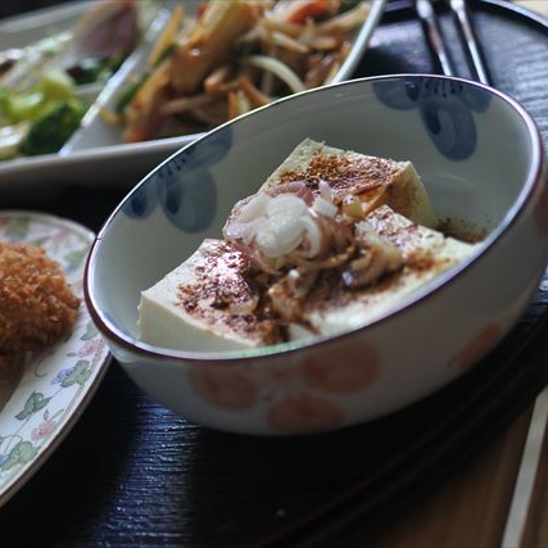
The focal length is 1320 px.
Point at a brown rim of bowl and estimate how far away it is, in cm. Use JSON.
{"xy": [315, 343], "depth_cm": 36.4}
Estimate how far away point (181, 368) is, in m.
0.380
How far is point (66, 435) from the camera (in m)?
0.440
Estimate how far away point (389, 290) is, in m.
0.383
